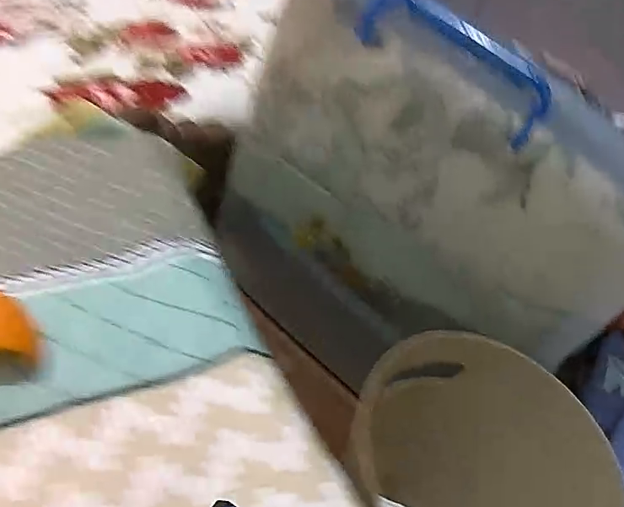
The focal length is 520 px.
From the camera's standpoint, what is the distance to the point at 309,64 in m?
0.44

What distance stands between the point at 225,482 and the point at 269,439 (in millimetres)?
33

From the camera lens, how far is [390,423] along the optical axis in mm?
372

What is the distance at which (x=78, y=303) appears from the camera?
267mm

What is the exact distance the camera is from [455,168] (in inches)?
15.10

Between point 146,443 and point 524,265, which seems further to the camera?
point 524,265

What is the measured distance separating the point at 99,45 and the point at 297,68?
0.40 meters

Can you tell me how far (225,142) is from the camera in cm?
59.2

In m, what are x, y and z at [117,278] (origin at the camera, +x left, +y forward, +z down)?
(0.115, 0.290, 0.010)

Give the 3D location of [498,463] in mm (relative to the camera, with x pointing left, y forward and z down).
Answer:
(-155, 389, 176)

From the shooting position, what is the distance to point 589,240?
1.117ft

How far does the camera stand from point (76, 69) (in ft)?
1.96

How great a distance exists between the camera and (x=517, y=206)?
1.189 feet

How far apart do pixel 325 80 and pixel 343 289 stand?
0.20m

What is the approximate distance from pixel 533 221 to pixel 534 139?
6.4 centimetres

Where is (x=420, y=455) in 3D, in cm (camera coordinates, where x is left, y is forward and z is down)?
(-9.0, 41.2, 17.2)

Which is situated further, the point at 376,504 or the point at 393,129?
the point at 393,129

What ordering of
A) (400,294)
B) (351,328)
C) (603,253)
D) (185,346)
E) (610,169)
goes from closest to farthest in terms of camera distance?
(185,346) → (610,169) → (603,253) → (400,294) → (351,328)

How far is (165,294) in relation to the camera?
11.49 inches

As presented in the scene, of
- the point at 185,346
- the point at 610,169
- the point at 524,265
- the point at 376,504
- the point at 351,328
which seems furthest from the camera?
the point at 351,328

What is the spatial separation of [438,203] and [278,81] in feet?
0.64

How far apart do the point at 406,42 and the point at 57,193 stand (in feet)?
0.87

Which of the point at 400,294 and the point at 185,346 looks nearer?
the point at 185,346
